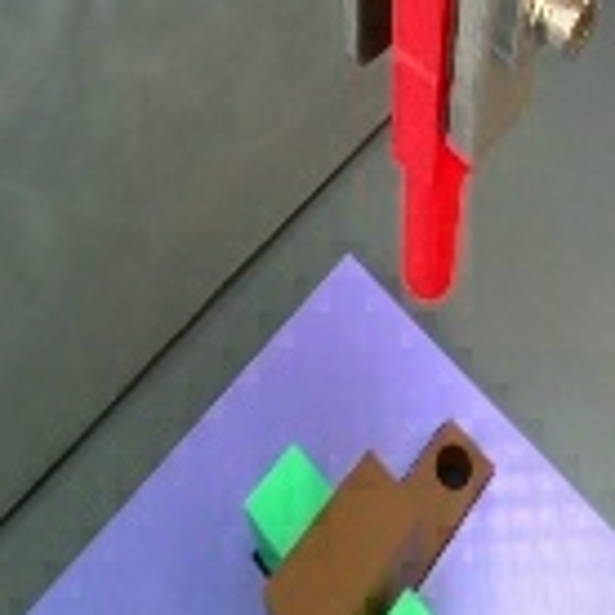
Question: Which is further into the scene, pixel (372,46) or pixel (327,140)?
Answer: pixel (327,140)

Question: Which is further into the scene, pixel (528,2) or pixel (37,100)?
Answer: pixel (37,100)

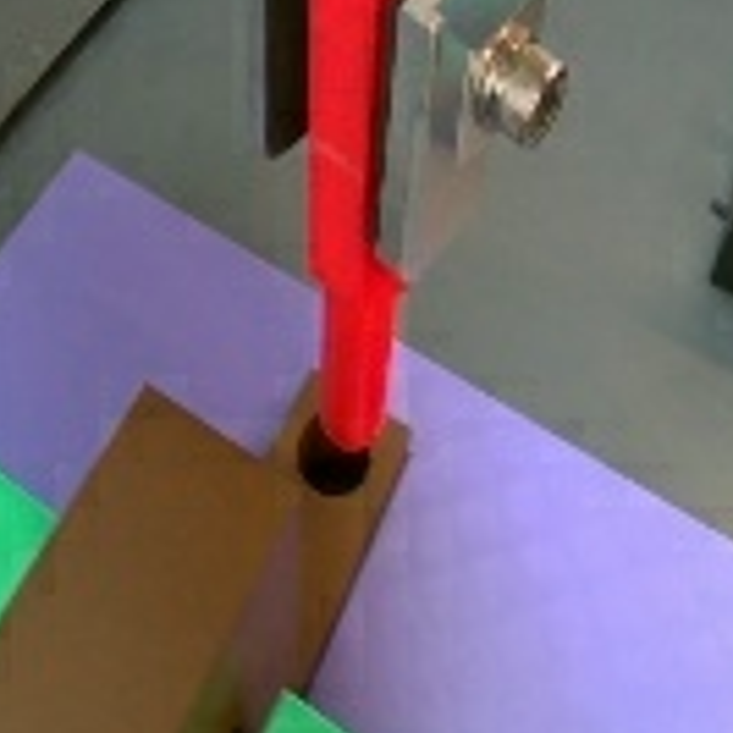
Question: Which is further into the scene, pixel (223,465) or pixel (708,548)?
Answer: pixel (708,548)

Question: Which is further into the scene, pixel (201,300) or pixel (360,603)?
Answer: pixel (201,300)

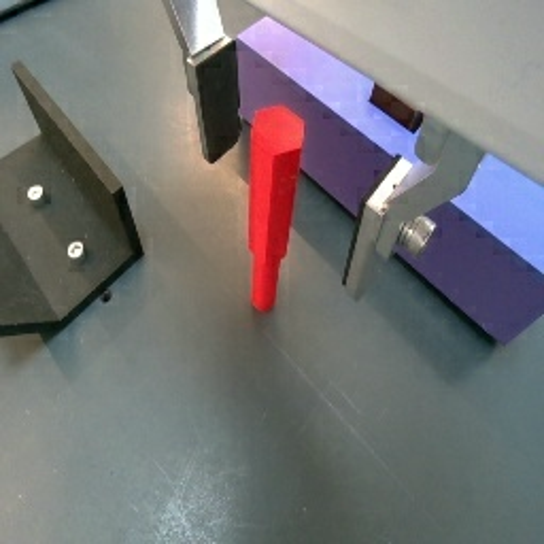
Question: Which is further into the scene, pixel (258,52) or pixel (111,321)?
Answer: pixel (258,52)

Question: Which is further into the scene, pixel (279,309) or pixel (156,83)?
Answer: pixel (156,83)

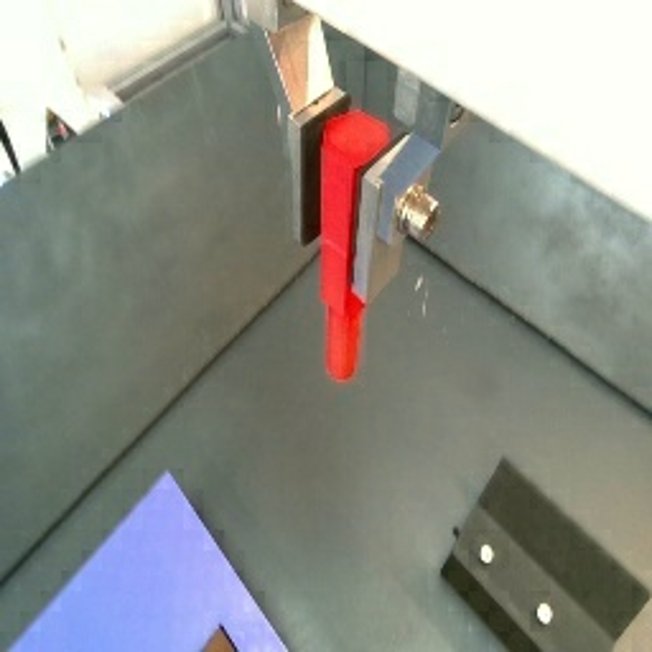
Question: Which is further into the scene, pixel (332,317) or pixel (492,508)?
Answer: pixel (492,508)

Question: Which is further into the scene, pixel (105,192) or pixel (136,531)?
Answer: pixel (105,192)

